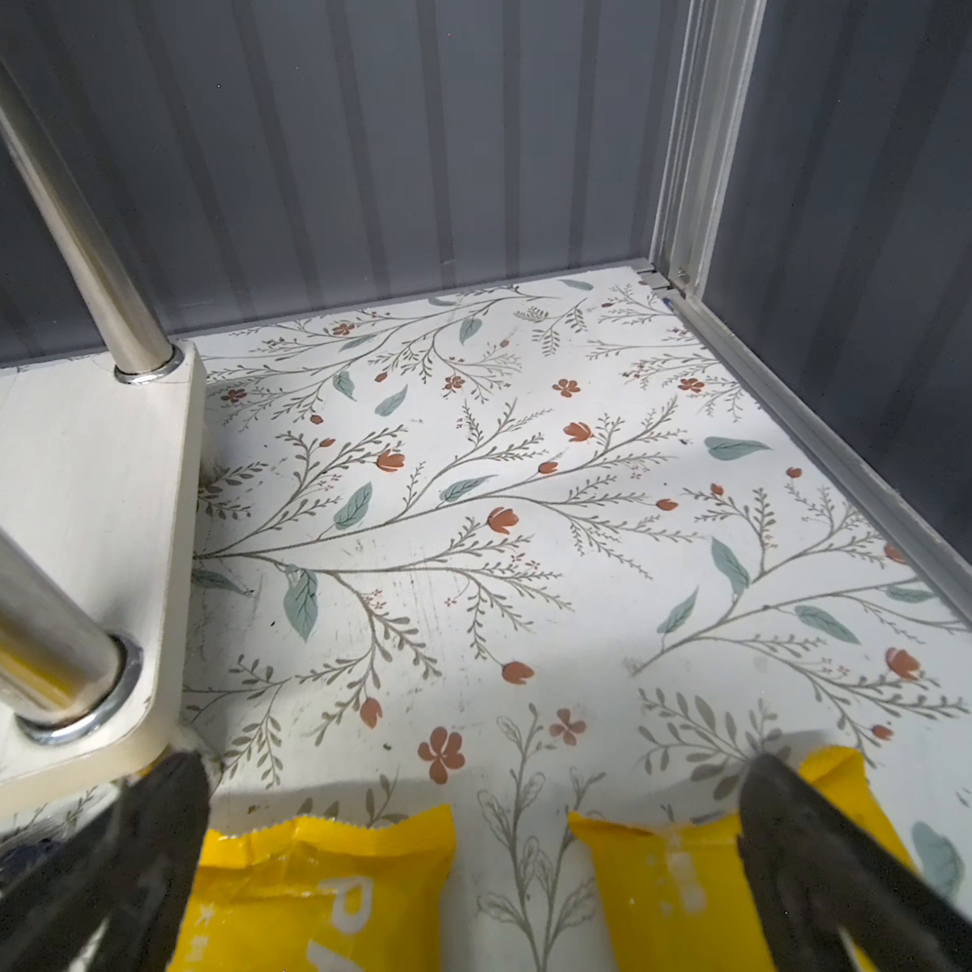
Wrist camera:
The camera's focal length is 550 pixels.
The sideways direction that takes the gripper toward the chrome post near column 147, row 355 is left.
If the robot picked up the yellow PASTATIME bag near column 314, row 893, it would carry it to the chrome post near column 147, row 355 by moving it to the left in the frame.
Distance to the camera of the chrome post near column 147, row 355, compared with the yellow PASTATIME bag near column 314, row 893: farther.
Looking at the image, the chrome post near column 147, row 355 is positioned relative to the yellow PASTATIME bag near column 314, row 893 in this vertical direction: up.
